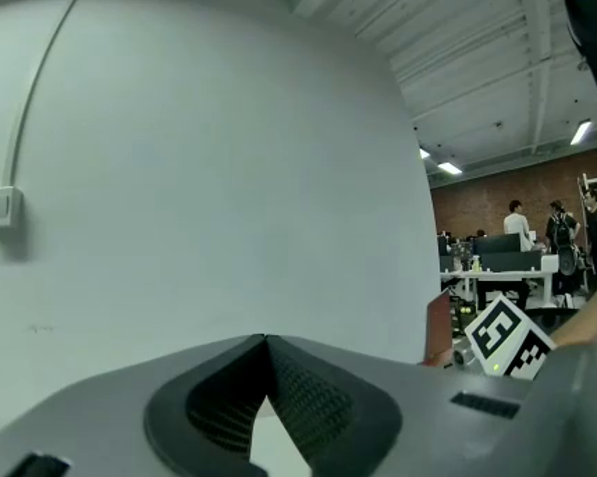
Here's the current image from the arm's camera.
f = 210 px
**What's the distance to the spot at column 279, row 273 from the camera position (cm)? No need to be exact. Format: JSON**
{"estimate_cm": 60}

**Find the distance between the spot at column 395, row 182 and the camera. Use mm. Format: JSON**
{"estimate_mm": 1074}

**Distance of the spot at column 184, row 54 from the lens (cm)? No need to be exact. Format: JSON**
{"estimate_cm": 46}

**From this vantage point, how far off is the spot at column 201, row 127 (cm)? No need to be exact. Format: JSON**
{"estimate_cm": 49}

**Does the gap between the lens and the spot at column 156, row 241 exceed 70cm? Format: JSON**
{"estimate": false}

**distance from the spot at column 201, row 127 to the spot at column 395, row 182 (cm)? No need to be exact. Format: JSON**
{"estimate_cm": 97}

